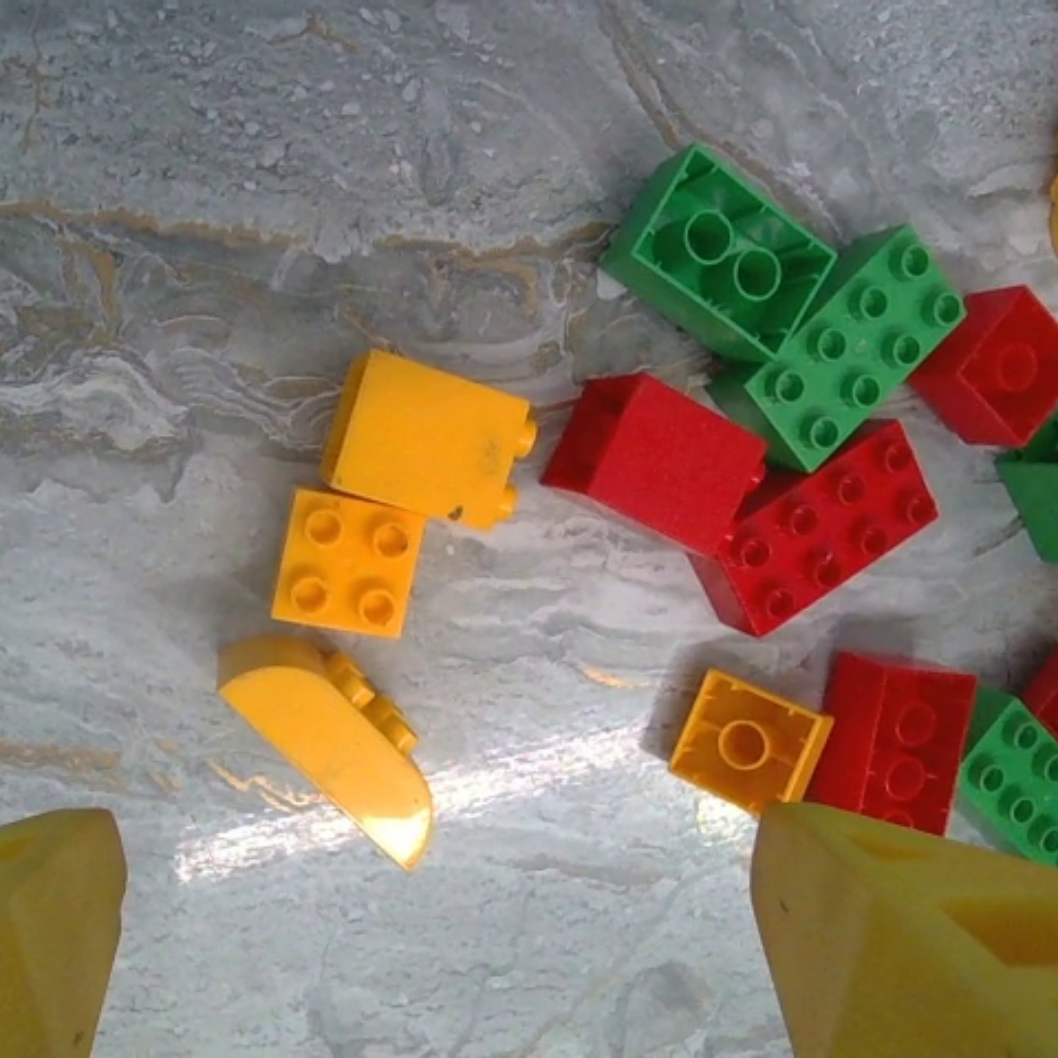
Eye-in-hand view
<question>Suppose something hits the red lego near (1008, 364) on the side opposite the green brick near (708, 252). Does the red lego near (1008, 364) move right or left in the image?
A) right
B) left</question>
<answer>B)</answer>
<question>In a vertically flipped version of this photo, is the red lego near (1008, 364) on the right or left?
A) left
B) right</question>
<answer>B)</answer>
